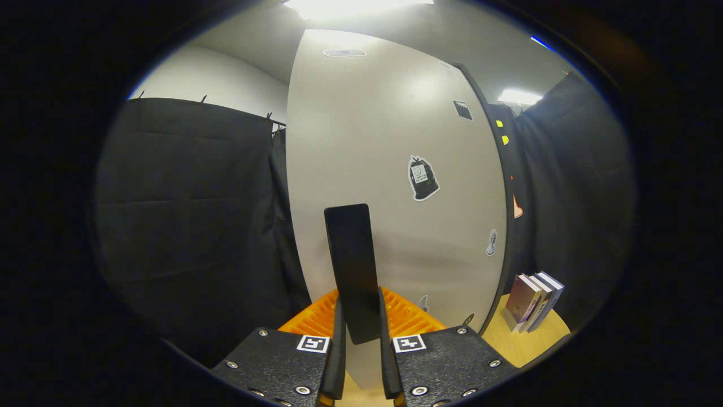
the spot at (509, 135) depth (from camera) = 48.9 in
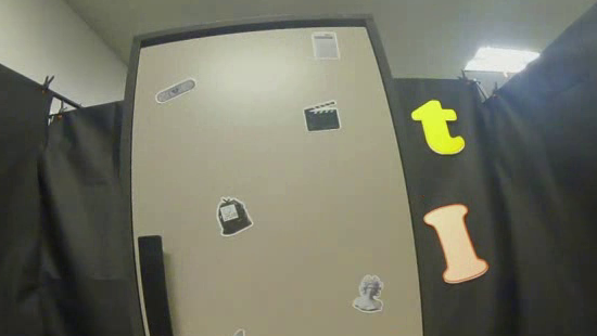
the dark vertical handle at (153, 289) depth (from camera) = 15.5 in
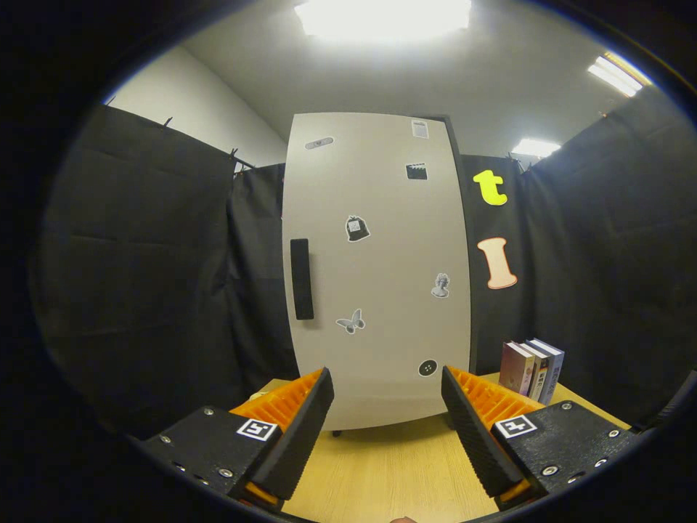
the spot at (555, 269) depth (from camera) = 41.4 in
